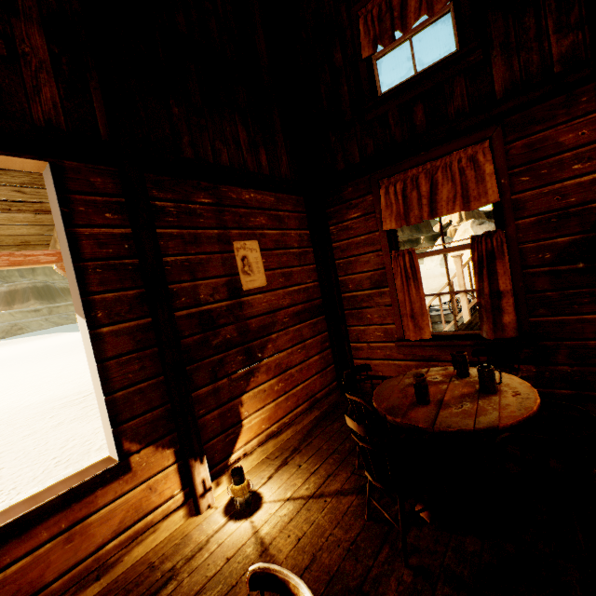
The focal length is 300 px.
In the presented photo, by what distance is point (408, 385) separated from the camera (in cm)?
246

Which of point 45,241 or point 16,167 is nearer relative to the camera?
point 16,167

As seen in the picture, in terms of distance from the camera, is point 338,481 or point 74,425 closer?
point 338,481

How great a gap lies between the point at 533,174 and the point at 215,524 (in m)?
4.25

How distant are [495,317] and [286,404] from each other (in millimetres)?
2573

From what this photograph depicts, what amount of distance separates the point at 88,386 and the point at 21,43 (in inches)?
439

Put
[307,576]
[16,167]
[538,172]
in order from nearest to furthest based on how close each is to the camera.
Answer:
1. [307,576]
2. [16,167]
3. [538,172]

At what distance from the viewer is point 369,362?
4.34m

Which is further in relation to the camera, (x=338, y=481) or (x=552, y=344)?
(x=552, y=344)

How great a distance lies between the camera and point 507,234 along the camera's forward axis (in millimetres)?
3055

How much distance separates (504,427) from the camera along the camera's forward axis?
66.4 inches

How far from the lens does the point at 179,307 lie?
271 cm

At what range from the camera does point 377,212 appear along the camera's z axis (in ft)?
12.7

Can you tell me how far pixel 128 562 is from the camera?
2182mm

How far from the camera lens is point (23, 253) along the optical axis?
346 centimetres

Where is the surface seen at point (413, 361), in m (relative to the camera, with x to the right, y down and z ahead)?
(1.52, 0.84, 3.92)

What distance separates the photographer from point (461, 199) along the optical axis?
10.6 feet

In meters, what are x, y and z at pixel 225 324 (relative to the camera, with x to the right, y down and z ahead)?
(-0.75, 0.27, 3.08)

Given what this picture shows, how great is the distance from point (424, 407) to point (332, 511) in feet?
3.71

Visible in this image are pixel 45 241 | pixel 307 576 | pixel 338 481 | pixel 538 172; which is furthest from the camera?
pixel 45 241

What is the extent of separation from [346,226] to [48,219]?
3.62 metres

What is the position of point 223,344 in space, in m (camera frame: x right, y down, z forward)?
(-0.75, 0.47, 3.04)

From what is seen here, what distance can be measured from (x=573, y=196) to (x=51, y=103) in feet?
14.3
